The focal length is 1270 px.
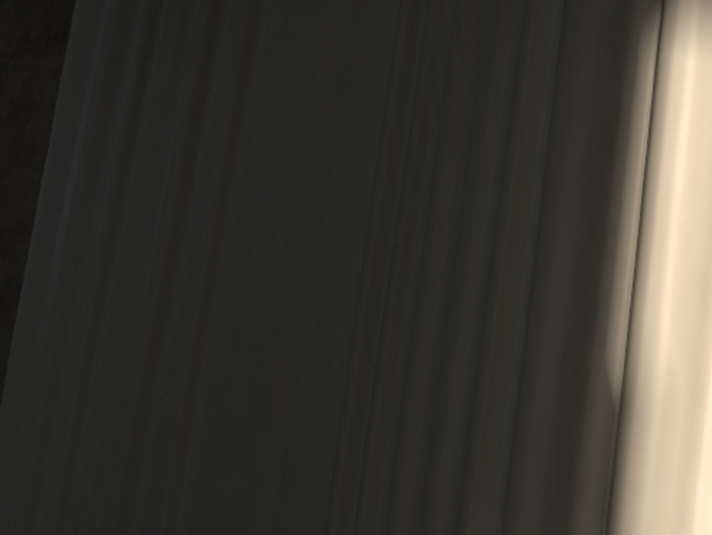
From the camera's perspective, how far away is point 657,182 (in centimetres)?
607

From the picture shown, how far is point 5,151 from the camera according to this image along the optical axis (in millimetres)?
9011

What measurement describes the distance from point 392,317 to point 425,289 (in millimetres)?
230

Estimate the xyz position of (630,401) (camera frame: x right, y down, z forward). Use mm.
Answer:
(1286, 624, 5844)

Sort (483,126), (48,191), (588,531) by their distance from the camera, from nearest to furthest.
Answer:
1. (588,531)
2. (483,126)
3. (48,191)

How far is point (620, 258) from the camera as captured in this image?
6162 millimetres

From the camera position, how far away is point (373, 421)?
6.60 metres

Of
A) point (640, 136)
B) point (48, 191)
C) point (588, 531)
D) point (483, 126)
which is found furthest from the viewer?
point (48, 191)

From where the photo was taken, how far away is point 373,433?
6.58m

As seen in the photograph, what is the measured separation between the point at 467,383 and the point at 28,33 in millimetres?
4476

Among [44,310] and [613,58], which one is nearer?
[613,58]

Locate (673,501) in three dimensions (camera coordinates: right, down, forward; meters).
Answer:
(1.46, 1.07, 5.66)

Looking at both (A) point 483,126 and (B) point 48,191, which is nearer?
(A) point 483,126

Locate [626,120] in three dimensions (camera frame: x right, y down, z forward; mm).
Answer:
(1341, -727, 6295)

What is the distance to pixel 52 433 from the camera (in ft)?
26.1

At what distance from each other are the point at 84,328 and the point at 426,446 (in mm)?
2477

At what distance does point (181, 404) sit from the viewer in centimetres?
732

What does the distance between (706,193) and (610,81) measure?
821 millimetres

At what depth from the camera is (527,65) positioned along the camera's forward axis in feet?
21.9

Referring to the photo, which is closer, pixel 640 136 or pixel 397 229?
pixel 640 136

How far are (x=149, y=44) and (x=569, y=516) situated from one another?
4177mm

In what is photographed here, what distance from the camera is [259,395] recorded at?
709cm

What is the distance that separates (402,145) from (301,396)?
1481 millimetres
